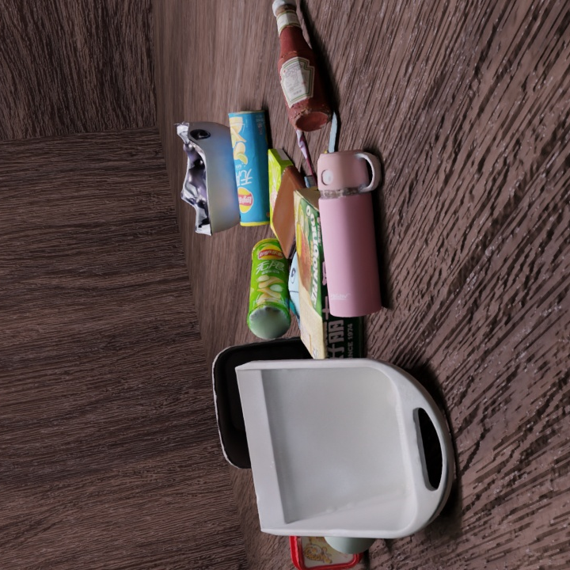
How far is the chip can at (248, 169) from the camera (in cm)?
136.9
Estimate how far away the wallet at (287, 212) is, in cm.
117.9
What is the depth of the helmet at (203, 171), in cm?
149.5
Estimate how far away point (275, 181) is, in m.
1.27
